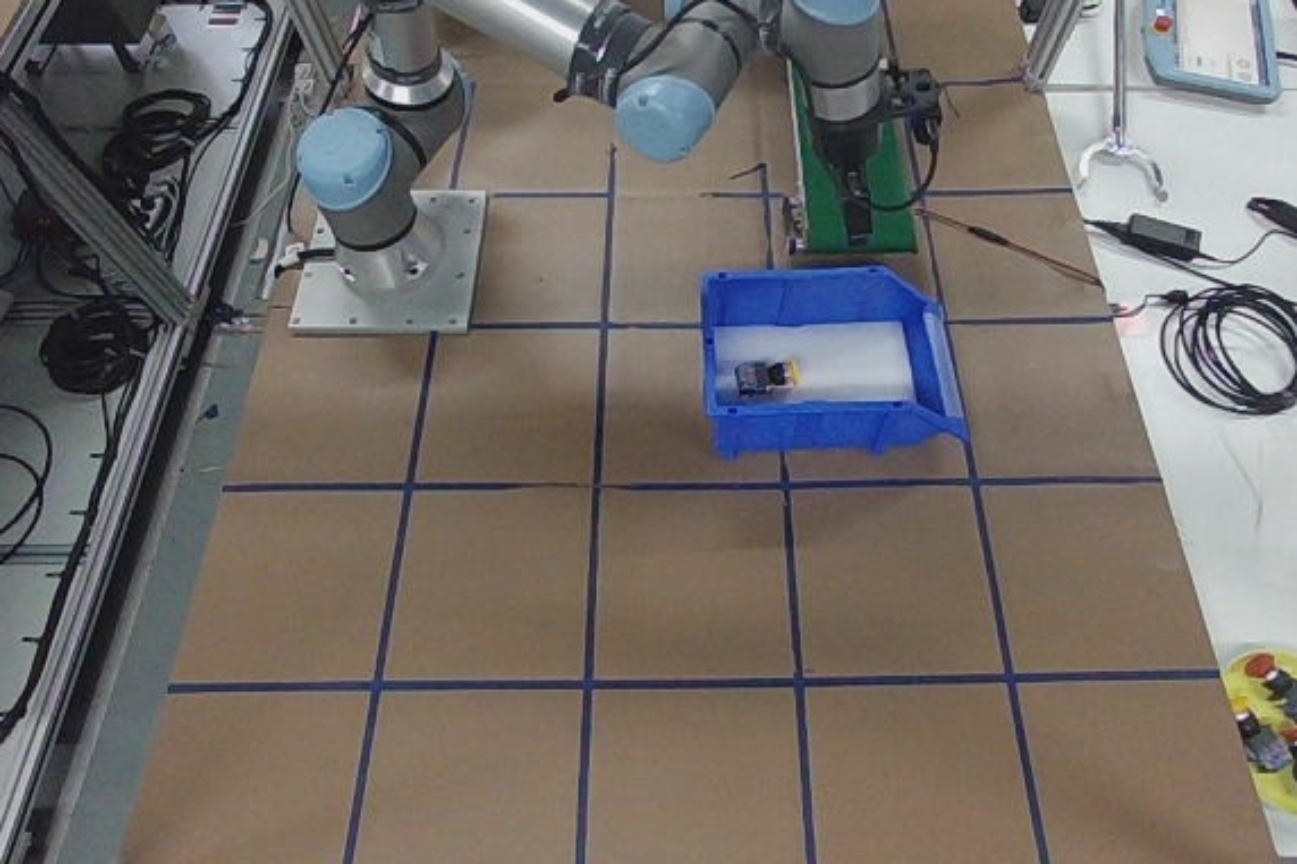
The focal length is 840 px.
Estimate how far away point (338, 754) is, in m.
0.910
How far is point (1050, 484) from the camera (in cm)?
105.5
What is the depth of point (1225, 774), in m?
0.890
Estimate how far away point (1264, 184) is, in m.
1.396
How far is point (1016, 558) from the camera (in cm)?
100.6
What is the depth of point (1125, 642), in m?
0.957
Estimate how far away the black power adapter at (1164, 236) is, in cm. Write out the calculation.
Physical size ≈ 11.1 cm
Opposite edges: (1127, 228), (1200, 244)
Apparent size = √((1200 − 1127)² + (244 − 228)²) = 75 px
Depth = focal length × physical size ÷ apparent size = 840 × 11.1 ÷ 75 = 124.3 cm
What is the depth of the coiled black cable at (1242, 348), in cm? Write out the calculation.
Physical size ≈ 20.7 cm
Opposite edges: (1199, 289), (1284, 406)
Apparent size = √((1284 − 1199)² + (406 − 289)²) = 145 px
Depth = focal length × physical size ÷ apparent size = 840 × 20.7 ÷ 145 = 119.9 cm
